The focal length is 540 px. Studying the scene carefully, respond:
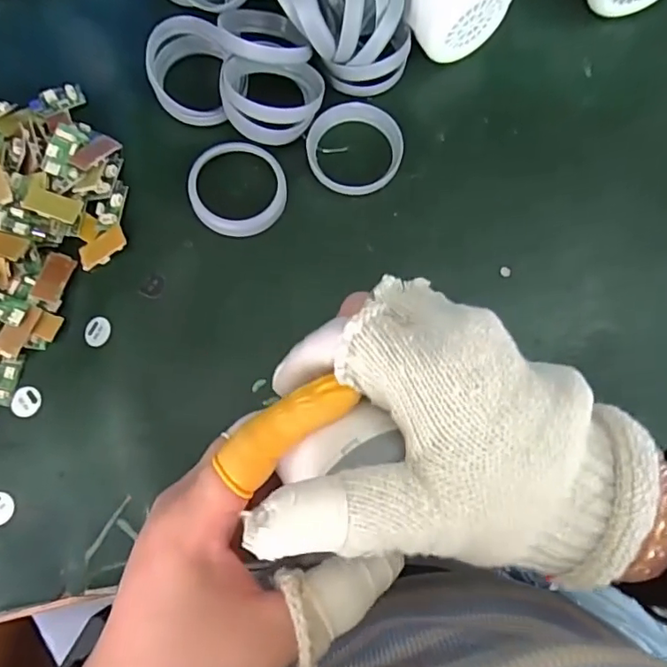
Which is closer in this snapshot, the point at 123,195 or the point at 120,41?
the point at 123,195

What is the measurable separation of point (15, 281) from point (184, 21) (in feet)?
0.62

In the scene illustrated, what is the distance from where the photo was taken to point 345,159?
0.34 m

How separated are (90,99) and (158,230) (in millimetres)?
113

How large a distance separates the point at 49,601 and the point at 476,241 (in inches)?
12.36

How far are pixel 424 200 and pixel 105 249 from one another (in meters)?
0.20

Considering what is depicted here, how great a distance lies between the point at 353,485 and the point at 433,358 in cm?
4.9

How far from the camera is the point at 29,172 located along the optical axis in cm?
32.1

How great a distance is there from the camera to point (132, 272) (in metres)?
0.32

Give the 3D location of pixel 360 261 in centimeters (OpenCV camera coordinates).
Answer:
(1.6, -4.4, 32.9)

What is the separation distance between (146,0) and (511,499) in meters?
0.39

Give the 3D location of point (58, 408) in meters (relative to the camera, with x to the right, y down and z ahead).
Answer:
(-0.154, 0.042, 0.303)

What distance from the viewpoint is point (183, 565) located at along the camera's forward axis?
186mm

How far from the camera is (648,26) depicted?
0.37 metres

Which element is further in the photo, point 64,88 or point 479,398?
point 64,88

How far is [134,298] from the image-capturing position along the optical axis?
311mm

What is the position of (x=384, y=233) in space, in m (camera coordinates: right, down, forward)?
(0.031, -0.061, 0.332)

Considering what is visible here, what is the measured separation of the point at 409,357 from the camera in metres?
0.18

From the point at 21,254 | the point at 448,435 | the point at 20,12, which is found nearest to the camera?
the point at 448,435

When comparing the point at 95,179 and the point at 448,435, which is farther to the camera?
the point at 95,179

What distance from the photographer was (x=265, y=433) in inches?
7.58

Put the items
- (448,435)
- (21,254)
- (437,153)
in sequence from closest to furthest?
(448,435), (21,254), (437,153)

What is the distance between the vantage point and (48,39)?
14.73 inches
